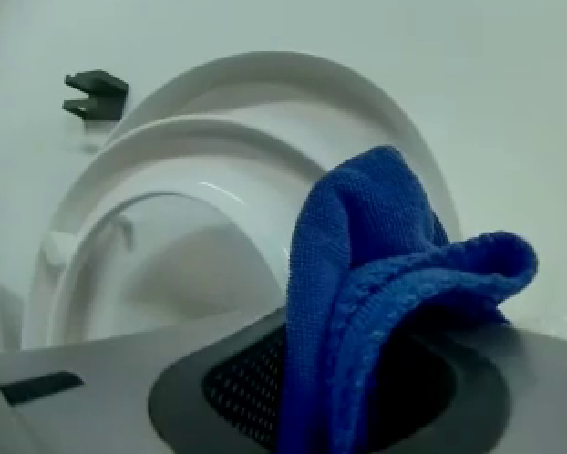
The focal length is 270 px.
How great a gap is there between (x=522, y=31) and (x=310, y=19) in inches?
19.89

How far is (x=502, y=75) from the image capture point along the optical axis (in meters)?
0.395

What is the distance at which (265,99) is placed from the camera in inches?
9.59

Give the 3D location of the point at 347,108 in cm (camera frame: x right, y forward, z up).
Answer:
(5.2, 20.9, 9.8)

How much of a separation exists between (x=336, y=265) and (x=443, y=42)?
0.604 metres

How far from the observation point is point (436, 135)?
44.6 cm

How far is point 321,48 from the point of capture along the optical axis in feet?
1.636

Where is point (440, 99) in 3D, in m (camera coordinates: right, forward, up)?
(0.306, 0.439, 0.241)

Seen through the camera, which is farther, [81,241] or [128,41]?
[128,41]

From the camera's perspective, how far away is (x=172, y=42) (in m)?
0.610

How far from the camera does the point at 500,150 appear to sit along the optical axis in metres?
0.414

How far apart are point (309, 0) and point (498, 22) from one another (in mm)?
458

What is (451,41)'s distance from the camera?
420mm

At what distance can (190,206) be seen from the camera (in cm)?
26.0

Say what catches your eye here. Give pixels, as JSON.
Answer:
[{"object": "crumpled blue knitted cloth", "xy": [374, 270]}]

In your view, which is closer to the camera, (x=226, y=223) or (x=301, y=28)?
(x=226, y=223)

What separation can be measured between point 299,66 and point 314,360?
0.223m

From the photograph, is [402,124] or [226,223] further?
[226,223]
